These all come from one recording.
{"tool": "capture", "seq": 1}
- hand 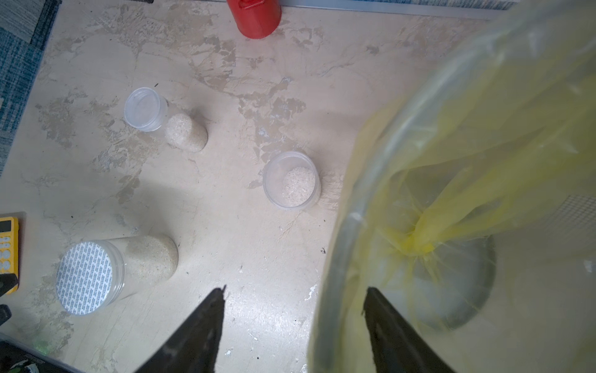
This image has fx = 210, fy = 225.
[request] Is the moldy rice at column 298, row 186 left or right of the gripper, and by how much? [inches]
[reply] Close to 0.1 in right.
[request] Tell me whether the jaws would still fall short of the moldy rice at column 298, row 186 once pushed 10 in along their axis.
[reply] No.
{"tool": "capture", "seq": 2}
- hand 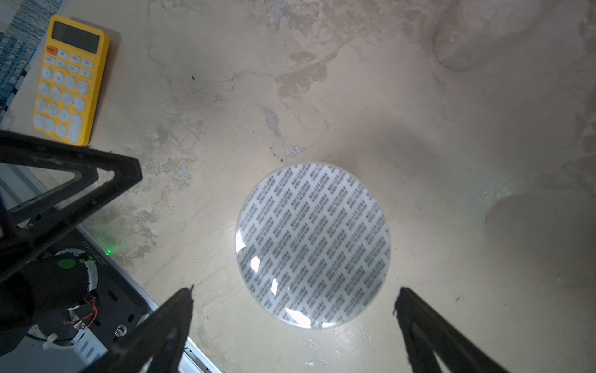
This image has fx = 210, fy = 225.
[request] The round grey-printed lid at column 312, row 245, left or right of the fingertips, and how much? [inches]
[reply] It's 0.4 in right.
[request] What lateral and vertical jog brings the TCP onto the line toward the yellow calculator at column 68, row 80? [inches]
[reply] Move the gripper 11.3 in left and 3.1 in up.
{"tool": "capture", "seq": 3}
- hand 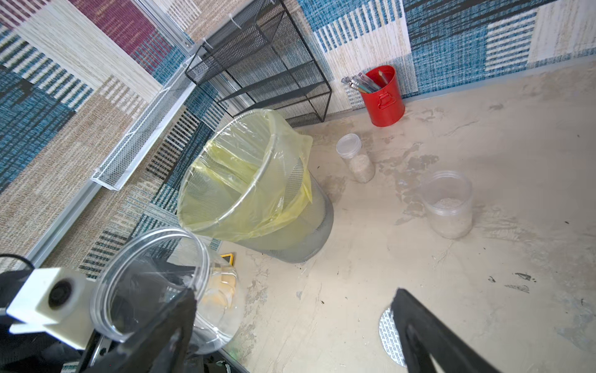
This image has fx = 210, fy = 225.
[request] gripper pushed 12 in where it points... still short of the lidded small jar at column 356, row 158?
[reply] Yes.
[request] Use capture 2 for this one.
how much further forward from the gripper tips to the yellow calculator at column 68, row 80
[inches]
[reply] 8.9 in or so.
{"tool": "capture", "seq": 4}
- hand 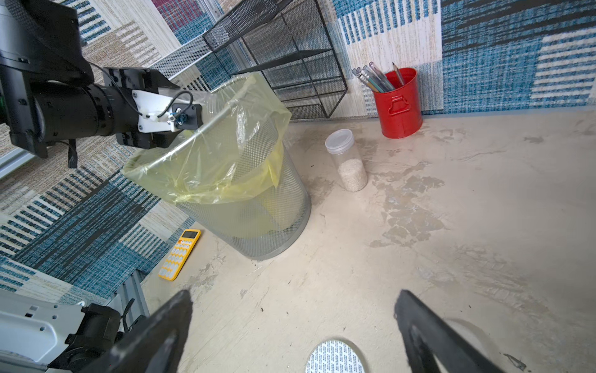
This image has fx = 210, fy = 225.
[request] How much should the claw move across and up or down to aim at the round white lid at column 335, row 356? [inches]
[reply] 2.1 in right and 8.9 in down to line up with the round white lid at column 335, row 356.
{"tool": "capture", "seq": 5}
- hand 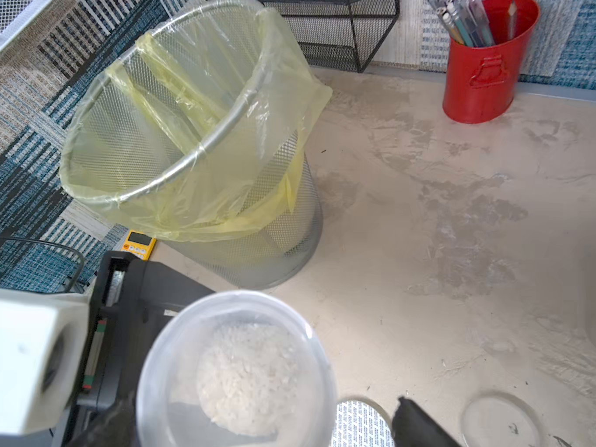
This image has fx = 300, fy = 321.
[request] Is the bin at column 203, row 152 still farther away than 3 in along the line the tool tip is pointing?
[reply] Yes.
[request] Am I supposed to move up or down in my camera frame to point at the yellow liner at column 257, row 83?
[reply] Move up in the image.
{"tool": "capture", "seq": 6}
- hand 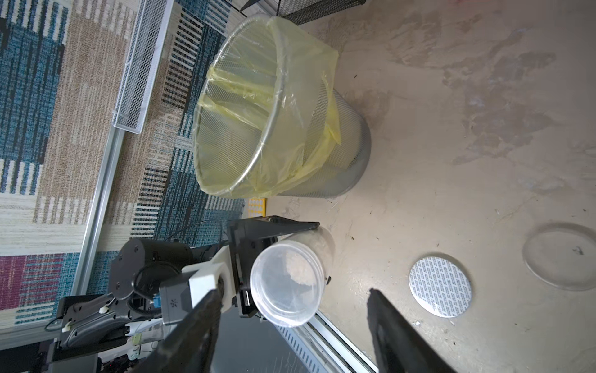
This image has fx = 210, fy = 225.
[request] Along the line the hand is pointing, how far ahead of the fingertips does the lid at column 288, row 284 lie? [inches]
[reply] Roughly 1.8 in ahead of the tips.
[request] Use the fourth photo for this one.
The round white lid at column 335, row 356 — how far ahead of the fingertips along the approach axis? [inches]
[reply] About 3.6 in, forward only.
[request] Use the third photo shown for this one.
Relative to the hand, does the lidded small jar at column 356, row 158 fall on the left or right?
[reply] My answer: right.
